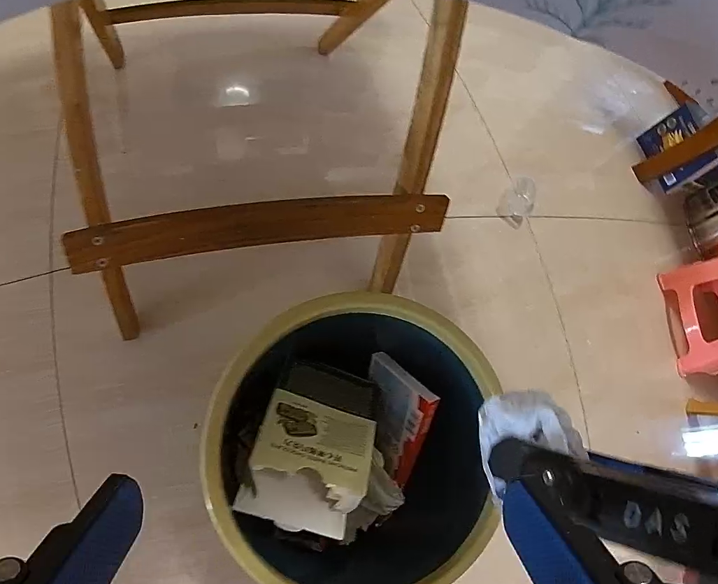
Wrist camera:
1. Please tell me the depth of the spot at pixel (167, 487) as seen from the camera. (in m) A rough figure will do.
0.43 m
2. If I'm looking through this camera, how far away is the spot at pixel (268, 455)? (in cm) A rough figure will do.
29 cm
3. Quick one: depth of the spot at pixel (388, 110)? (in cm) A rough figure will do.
73 cm
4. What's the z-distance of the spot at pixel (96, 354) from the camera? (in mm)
456 mm
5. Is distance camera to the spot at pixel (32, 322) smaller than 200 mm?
no
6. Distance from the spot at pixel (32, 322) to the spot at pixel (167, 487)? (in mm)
280 mm
